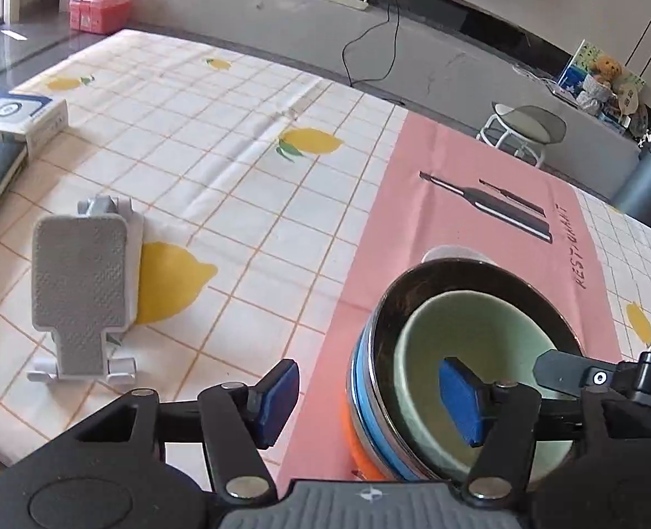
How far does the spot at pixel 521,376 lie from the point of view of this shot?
About 18.6 centimeters.
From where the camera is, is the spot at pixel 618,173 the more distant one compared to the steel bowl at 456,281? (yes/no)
Yes.
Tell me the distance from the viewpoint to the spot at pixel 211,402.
About 9.3 centimeters.
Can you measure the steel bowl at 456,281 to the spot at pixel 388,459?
About 9.5 centimeters.
